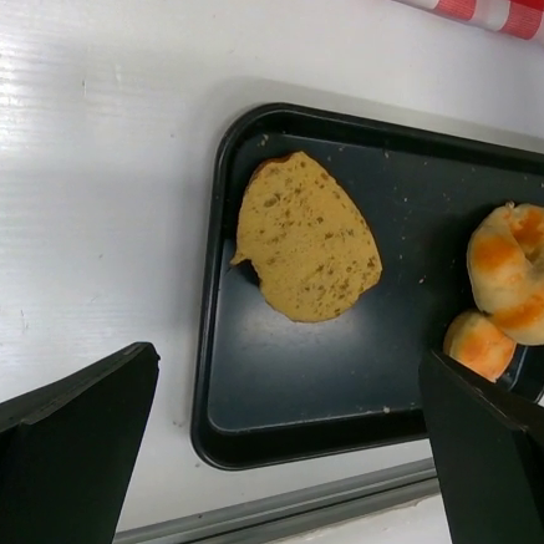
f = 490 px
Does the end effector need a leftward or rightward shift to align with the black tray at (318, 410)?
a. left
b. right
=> b
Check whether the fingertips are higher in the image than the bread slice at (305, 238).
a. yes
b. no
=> b
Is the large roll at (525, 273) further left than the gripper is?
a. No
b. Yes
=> a
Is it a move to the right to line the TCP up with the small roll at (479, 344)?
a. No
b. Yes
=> b
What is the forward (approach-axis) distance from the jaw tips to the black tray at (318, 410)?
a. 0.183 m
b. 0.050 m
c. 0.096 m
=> c
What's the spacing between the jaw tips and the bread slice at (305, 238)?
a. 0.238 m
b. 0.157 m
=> b
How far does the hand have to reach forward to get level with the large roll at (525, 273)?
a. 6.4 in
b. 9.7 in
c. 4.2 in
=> a
